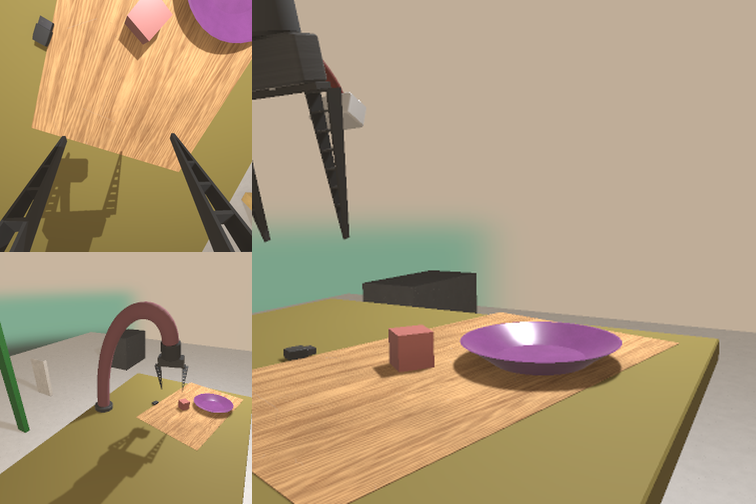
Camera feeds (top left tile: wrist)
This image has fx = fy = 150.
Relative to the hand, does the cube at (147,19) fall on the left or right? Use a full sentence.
To center on the cube at (147,19), the arm must translate right.

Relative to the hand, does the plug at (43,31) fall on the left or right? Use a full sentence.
To center on the plug at (43,31), the arm must translate left.

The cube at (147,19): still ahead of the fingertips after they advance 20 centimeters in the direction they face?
No

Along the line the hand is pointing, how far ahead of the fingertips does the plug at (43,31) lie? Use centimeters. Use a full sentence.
The approach-axis offset between the TCP and the plug at (43,31) is 14.8 centimeters.

